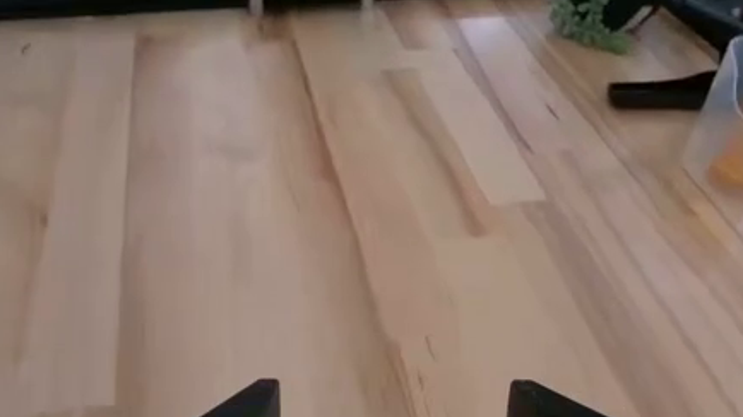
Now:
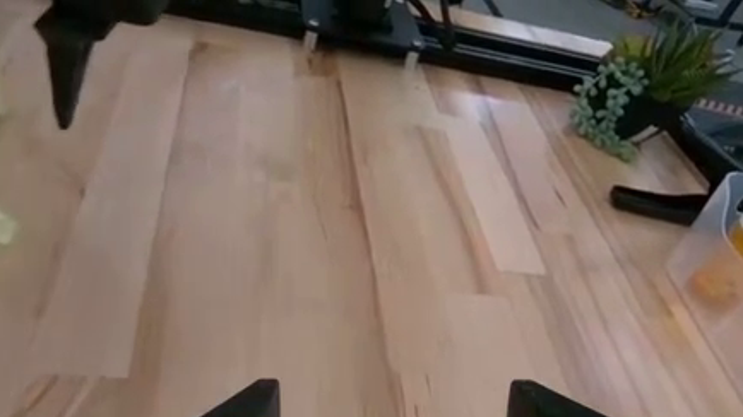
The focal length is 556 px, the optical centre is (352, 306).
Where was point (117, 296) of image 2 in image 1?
[93, 321]
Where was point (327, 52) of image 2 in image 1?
[278, 13]
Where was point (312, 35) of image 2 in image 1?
[257, 0]
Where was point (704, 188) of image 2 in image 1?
[715, 63]
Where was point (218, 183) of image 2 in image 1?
[180, 180]
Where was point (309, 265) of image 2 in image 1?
[286, 246]
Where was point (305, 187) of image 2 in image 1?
[272, 163]
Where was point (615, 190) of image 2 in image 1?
[612, 89]
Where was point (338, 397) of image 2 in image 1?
[334, 379]
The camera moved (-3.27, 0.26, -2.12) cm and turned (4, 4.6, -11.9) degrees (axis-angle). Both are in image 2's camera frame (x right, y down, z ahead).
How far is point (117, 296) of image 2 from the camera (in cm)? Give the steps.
In image 1: (93, 321)
Lens distortion: small
With the camera's turn undone = (93, 321) rotated by (-4, -4.6, 11.9) degrees = (35, 300)
Shift in x = 35 - 117 = -82 px
Pixels from centre = 35 - 352 = -317 px
Depth = (focal length * move right - pixels from centre * move ahead) / shift = (556 * (-3.27) - (-317) * (-2.12)) / (-82) = (-1818.12 - 672.04) / (-82) = -2490.16 / (-82) = 30.4 cm
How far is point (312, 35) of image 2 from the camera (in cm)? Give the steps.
In image 1: (257, 0)
Lens distortion: small
With the camera's turn undone = (257, 0) rotated by (-4, -4.6, 11.9) degrees = (275, 28)
Shift in x = 275 - 312 = -37 px
Pixels from centre = 275 - 352 = -77 px
Depth = (focal length * move right - pixels from centre * move ahead) / shift = (556 * (-3.27) - (-77) * (-2.12)) / (-37) = (-1818.12 - 163.24) / (-37) = -1981.36 / (-37) = 53.6 cm
